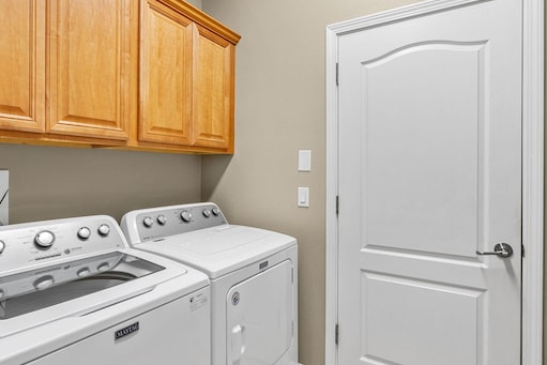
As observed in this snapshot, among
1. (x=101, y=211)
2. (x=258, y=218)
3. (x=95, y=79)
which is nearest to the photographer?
(x=95, y=79)

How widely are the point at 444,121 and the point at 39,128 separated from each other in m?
1.78

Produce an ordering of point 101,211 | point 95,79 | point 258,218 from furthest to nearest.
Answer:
point 258,218 → point 101,211 → point 95,79

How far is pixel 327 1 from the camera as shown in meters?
1.97

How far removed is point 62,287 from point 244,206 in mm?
1291

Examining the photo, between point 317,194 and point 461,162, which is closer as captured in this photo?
point 461,162

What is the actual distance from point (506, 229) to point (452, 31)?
0.96 m

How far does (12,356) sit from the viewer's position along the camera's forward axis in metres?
0.76

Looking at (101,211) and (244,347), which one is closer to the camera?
(244,347)

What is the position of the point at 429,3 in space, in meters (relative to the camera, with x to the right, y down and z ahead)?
(0.77, -0.88, 1.69)

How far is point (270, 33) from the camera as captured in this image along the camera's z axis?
215cm

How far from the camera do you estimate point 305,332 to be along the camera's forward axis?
2111 mm

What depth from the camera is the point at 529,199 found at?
153 cm

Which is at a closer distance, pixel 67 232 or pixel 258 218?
pixel 67 232

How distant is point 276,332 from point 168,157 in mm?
1268

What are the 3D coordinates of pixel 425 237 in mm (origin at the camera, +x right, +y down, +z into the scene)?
(760, 273, 1758)

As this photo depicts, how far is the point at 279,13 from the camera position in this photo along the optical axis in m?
2.12

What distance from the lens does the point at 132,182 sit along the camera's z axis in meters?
2.01

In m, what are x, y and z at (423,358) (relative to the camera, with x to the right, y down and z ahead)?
(0.75, 0.88, 1.78)

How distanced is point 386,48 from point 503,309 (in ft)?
4.49

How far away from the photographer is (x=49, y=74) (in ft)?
4.12

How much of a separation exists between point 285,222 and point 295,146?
48 cm

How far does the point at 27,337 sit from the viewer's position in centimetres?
81
